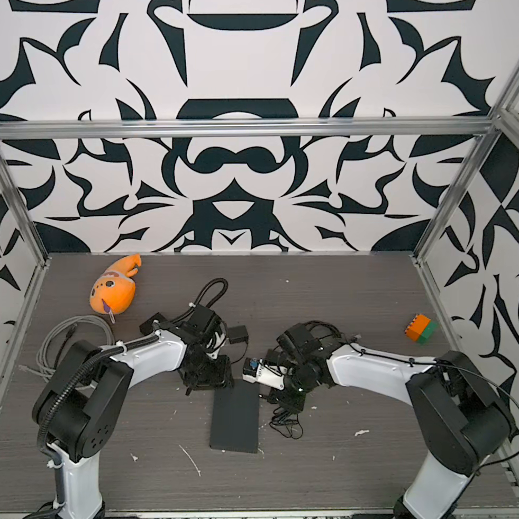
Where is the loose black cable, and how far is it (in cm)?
(72, 327), 105.2 cm
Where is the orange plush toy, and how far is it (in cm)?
(112, 292), 103.7 cm
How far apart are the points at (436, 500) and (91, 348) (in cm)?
55.1
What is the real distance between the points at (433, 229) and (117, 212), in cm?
93.0
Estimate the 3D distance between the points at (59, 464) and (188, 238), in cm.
82.8
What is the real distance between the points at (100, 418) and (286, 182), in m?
0.83
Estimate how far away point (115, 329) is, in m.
1.05
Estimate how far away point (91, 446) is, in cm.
51.5
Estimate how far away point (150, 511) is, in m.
0.79
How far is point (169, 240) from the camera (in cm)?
126.1
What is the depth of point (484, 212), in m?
1.01
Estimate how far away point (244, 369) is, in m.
0.85
